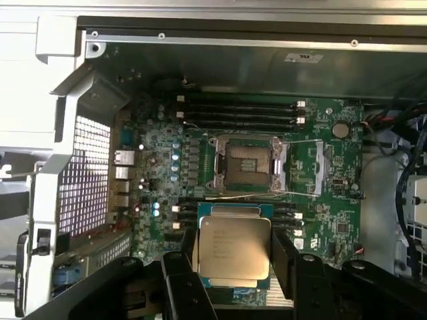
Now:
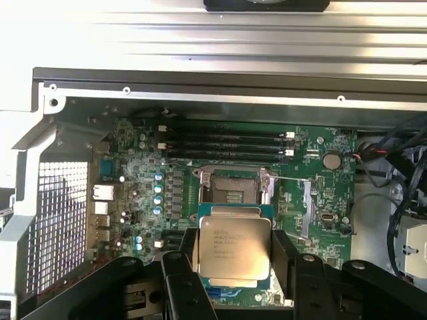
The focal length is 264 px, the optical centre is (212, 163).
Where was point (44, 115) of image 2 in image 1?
[85, 59]
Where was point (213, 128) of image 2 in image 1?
[228, 100]
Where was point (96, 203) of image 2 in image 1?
[117, 168]
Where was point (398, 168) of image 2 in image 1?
[404, 136]
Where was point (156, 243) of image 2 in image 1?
[173, 207]
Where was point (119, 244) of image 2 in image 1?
[137, 209]
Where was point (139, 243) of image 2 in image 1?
[156, 208]
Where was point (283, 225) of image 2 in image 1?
[295, 191]
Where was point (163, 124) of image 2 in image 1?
[181, 94]
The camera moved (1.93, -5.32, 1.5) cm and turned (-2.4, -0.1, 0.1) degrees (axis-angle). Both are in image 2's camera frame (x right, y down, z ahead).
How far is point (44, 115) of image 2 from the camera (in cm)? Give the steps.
In image 1: (85, 59)
Lens distortion: small
Without the rotation = (85, 59) rotated by (2.4, 0.1, -0.1) degrees = (83, 46)
Disparity in y = 46 - 115 = -69 px
Pixels from centre = 46 - 163 = -117 px
Depth = (focal length × move down - pixels from centre × move ahead) / disparity = (264 × (-5.32) - (-117) × 1.5) / (-69) = (-1404.48 - (-175.5)) / (-69) = -1228.98 / (-69) = 17.8 cm
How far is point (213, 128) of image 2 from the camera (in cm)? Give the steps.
In image 1: (228, 100)
Lens distortion: small
Without the rotation = (228, 100) rotated by (2.4, 0.1, -0.1) degrees = (229, 88)
Disparity in y = 88 - 128 = -40 px
Pixels from centre = 88 - 163 = -75 px
Depth = (focal length × move down - pixels from centre × move ahead) / disparity = (264 × (-5.32) - (-75) × 1.5) / (-40) = (-1404.48 - (-112.5)) / (-40) = -1291.98 / (-40) = 32.3 cm
